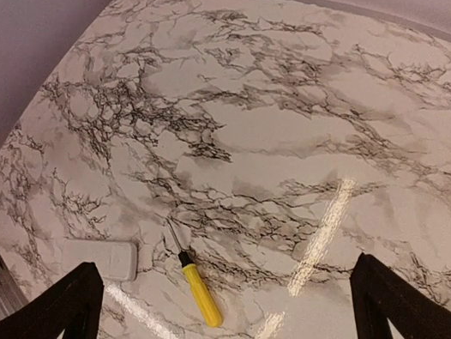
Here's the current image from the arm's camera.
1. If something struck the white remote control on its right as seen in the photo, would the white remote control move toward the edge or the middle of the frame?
The edge.
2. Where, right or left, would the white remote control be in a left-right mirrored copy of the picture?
Right.
